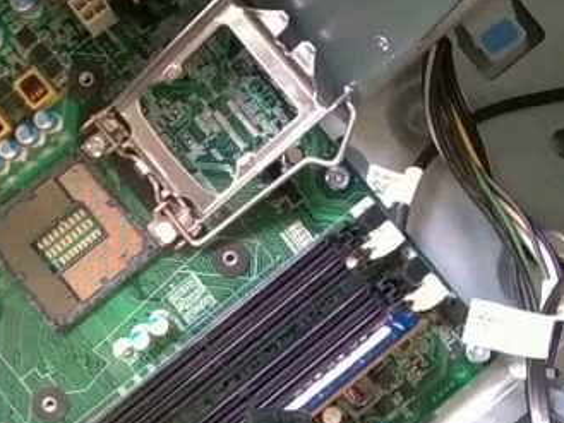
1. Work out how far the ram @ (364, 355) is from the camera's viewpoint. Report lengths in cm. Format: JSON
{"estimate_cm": 19.2}
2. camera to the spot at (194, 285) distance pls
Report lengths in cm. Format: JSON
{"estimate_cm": 21.8}
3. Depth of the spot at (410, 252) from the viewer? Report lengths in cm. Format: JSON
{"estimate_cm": 21.2}
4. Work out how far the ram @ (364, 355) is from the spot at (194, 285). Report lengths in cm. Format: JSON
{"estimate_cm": 6.0}
